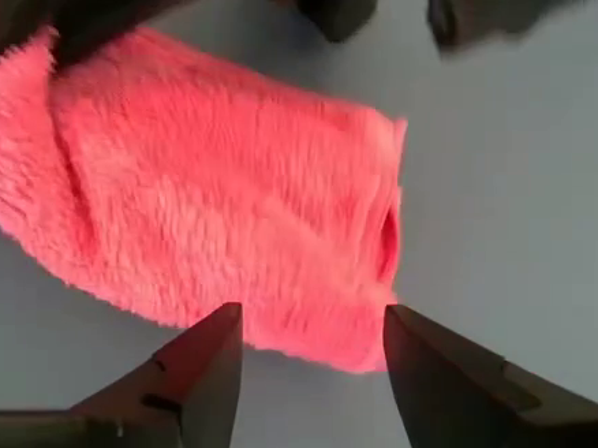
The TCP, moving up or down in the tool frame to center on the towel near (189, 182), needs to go 2.9 cm up.
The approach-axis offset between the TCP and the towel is 2.8 cm.
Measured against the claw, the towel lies left.
